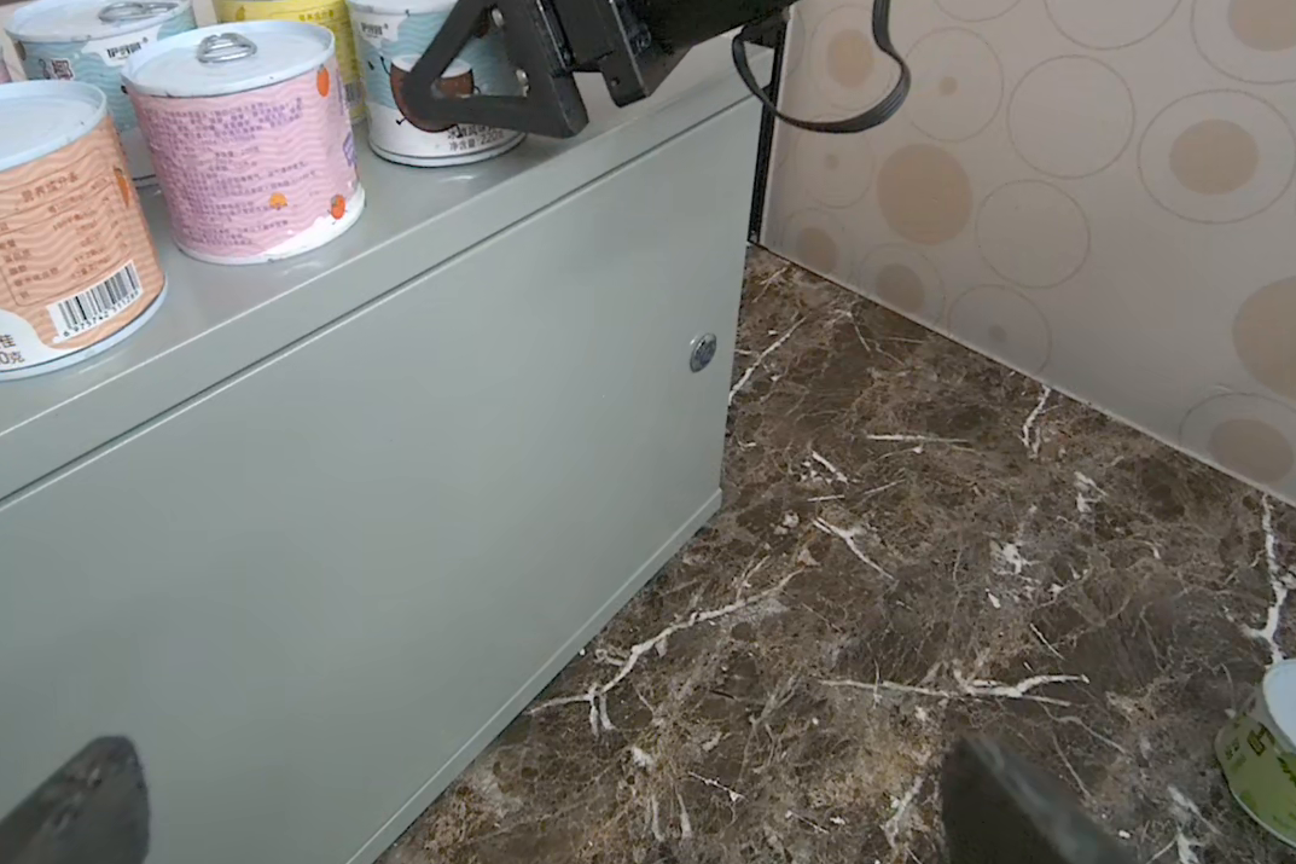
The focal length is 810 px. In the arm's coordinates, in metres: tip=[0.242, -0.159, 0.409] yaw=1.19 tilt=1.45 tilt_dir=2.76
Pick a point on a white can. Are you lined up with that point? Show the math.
White can: at (399, 4)
Spot straight below the gripper: below the picture
Gap right in the picture ≈ -0.054 m
Gap up in the picture ≈ 0.293 m
Picture right, in the arm's axes = (cos(yaw), sin(yaw)) = (cos(1.19), sin(1.19)) = (0.372, 0.928)
Picture up, in the arm's axes = (-sin(yaw), cos(yaw)) = (-0.928, 0.372)
Move = gap right × picture right + gap up × picture up = -0.054 × (0.372, 0.928) + 0.293 × (-0.928, 0.372) = (-0.292, 0.059) m
Goal = tip + move = (0.242, -0.159) + (-0.292, 0.059) = (-0.050, -0.100) m
Length of the move = √((-0.292)² + 0.059²) = 0.298 m
Lined up (within 0.02 m)? 0.298 ≥ 0.02, so no
